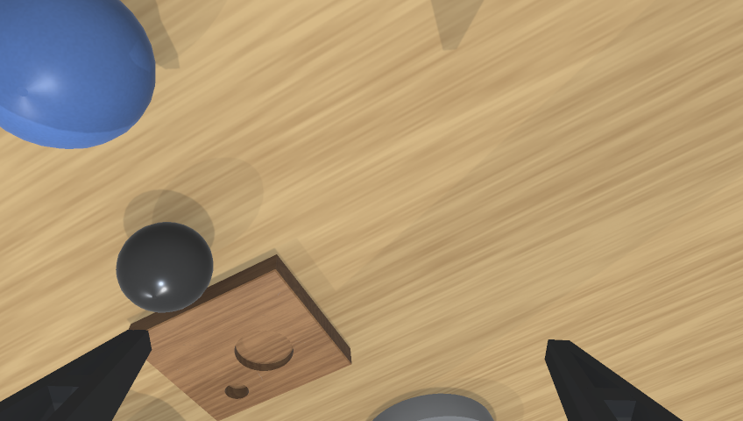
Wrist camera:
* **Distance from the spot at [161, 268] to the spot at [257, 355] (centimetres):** 7.2
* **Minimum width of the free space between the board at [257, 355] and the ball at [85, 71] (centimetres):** 7.1
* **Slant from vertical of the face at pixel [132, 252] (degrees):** 27
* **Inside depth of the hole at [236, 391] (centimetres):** 0.5
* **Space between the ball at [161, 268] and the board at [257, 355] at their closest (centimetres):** 0.9
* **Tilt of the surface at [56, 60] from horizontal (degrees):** 24
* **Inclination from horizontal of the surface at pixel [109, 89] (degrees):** 50
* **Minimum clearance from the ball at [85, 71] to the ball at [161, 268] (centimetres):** 3.5
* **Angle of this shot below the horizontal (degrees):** 57
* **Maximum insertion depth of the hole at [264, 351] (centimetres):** 0.4
